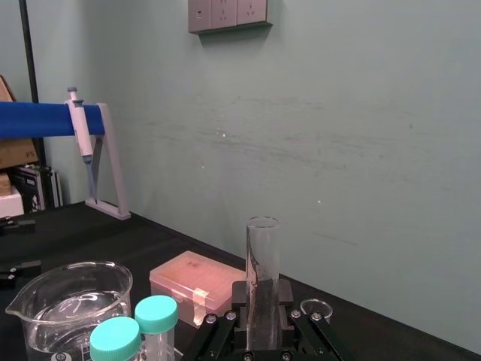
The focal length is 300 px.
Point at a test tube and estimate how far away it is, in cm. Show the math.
Position in the image: (155, 312)
Edge pixels: (140, 328), (173, 328)
Apparent size = 173 - 140 = 33 px
Actual size ~ 2.7 cm
Depth = focal length * actual size / apparent size = 300 * 2.7 / 33 = 24.5 cm
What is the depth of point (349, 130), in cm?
69.1
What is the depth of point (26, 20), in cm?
95.3
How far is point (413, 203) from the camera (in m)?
0.641
